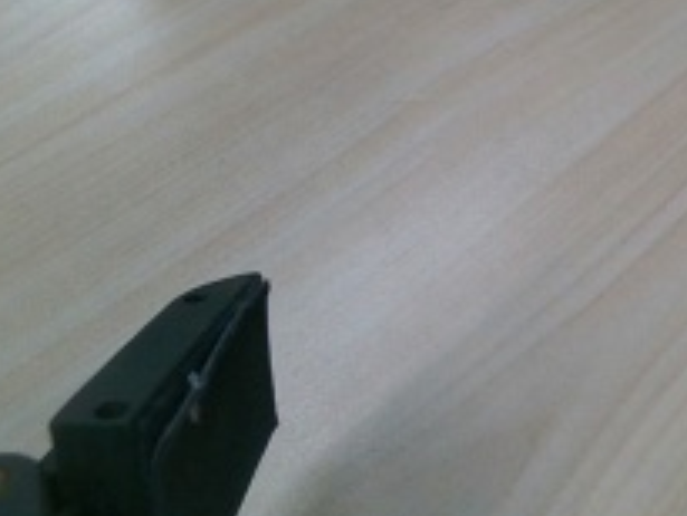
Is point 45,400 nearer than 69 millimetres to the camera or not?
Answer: Nope.
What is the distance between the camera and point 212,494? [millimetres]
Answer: 82 millimetres.
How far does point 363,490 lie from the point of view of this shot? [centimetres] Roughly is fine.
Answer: 14 centimetres.
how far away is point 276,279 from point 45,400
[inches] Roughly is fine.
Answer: 2 inches.
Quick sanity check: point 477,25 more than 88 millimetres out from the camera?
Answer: Yep.
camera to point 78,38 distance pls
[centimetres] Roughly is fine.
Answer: 19 centimetres.
